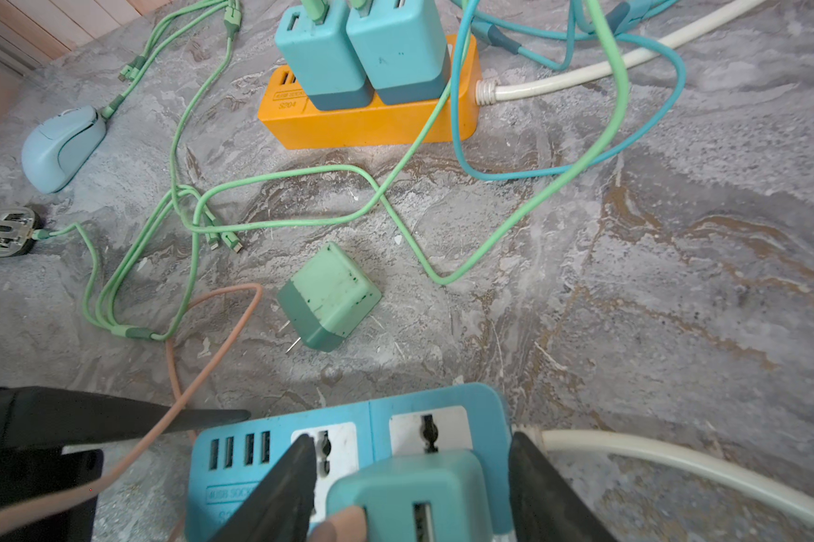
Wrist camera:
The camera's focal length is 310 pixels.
Input: Is the orange strip near (371, 121) less than 9.6 cm from the gripper's fingertips? (Y/N)
Output: N
Input: Is the teal charger near (410, 496) less than 3 cm from the gripper's fingertips? (Y/N)
Output: Y
